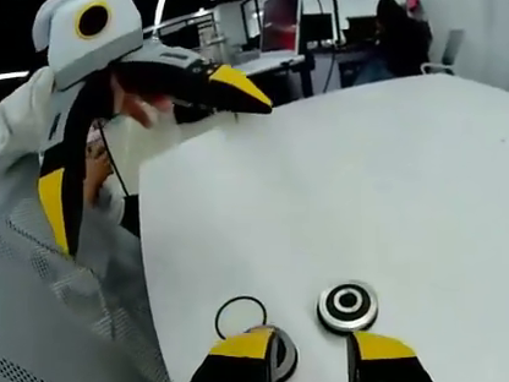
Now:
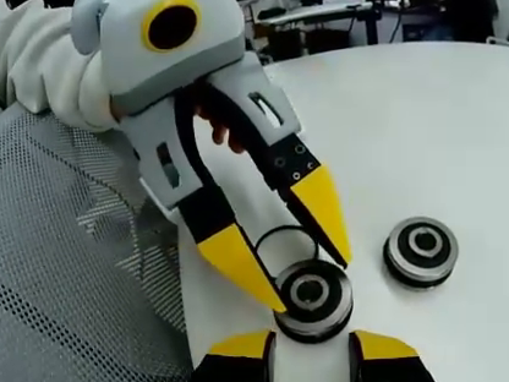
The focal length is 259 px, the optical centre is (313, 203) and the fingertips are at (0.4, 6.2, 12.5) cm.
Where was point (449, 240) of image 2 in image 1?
[369, 296]
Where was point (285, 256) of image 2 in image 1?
[240, 322]
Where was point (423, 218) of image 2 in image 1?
[347, 280]
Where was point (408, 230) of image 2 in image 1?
[334, 292]
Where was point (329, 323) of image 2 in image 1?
[280, 371]
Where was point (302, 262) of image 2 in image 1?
[254, 327]
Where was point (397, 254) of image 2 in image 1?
[325, 313]
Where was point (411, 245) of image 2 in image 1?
[336, 305]
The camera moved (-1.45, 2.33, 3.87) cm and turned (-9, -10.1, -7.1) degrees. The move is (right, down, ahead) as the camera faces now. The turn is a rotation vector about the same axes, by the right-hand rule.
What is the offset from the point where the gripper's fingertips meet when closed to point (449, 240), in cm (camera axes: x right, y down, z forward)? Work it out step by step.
In image 1: (369, 296)
Lens distortion: too large to triangulate
Depth: about 13.2 cm
Right of the camera: about 7.8 cm
Down from the camera: about 2.1 cm
Offset = (right, down, depth) - fingertips = (7.8, 2.1, 13.2) - (0.4, 6.2, 12.5) = (7.4, -4.1, 0.7) cm
Between the fingers? no
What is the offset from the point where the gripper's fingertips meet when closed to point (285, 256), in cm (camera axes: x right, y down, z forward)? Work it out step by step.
In image 1: (240, 322)
Lens distortion: too large to triangulate
Depth: about 16.4 cm
Right of the camera = (x - centre x) * depth / focal length = (285 - 313) * 16.4 / 259 = -1.8 cm
Down from the camera = (y - centre y) * depth / focal length = (256 - 203) * 16.4 / 259 = 3.4 cm
Offset = (right, down, depth) - fingertips = (-1.8, 3.4, 16.4) - (0.4, 6.2, 12.5) = (-2.2, -2.8, 3.9) cm
Between the fingers? no
